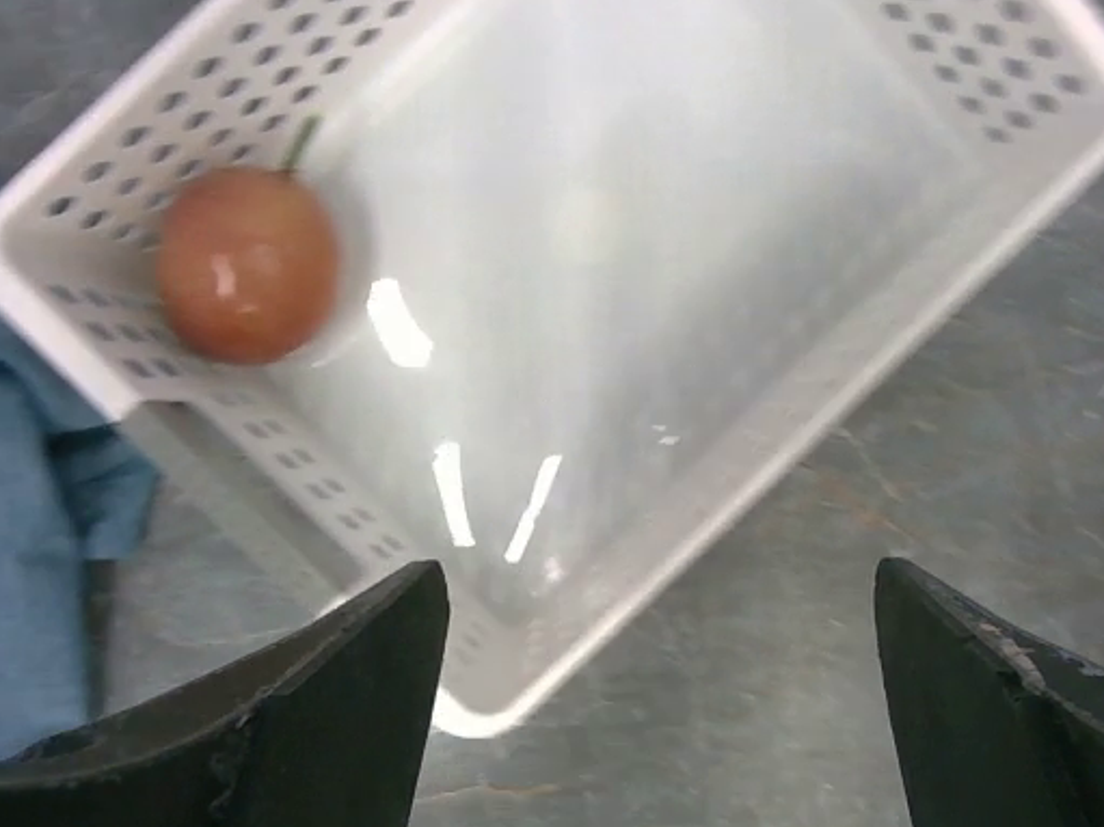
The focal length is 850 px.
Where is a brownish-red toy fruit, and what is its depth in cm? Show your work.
Position in the image: (247, 245)
Opposite edges: (248, 169), (248, 363)
Size in pixels = 363 - 169 = 194 px
Real size ≈ 6.2 cm
Depth = focal length * real size / size in pixels = 850 * 6.2 / 194 = 27.2 cm
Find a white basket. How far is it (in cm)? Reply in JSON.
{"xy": [668, 195], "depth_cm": 32.5}
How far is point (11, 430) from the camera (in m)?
0.260
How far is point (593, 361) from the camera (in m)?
0.328
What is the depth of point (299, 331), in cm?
28.0
